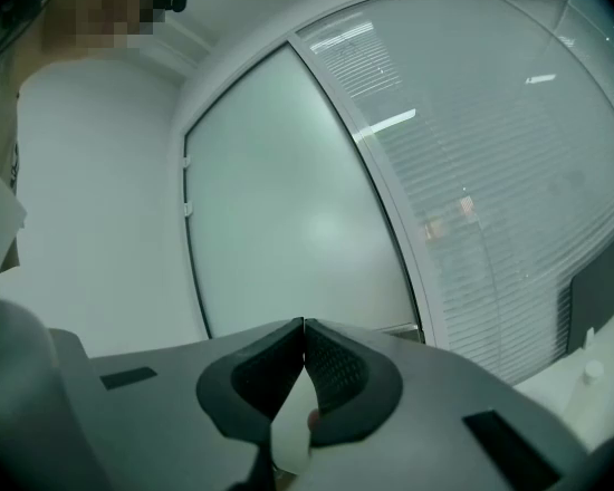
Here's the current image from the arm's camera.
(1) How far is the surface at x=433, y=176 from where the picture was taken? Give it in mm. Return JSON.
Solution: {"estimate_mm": 326}
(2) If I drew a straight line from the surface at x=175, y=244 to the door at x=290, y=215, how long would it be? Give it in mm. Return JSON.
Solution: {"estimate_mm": 737}
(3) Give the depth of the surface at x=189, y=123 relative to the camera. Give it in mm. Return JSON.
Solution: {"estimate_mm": 810}
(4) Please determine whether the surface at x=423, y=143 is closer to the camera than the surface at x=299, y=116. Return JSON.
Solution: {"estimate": true}
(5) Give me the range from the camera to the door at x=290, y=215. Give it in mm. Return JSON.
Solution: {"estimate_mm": 512}
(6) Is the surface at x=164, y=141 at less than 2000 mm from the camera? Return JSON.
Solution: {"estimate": true}
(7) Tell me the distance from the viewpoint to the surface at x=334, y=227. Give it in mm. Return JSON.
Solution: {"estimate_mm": 454}
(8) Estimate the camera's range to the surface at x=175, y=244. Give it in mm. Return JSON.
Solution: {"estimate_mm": 792}
